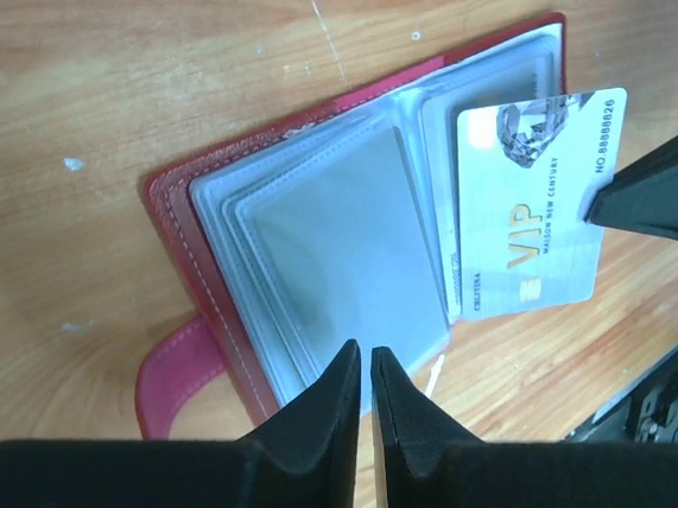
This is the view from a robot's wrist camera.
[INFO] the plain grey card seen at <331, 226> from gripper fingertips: 3.8 centimeters
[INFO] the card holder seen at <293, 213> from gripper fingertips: 4.5 centimeters
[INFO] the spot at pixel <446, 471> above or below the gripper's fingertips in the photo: below
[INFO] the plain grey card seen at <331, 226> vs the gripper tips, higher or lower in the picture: higher
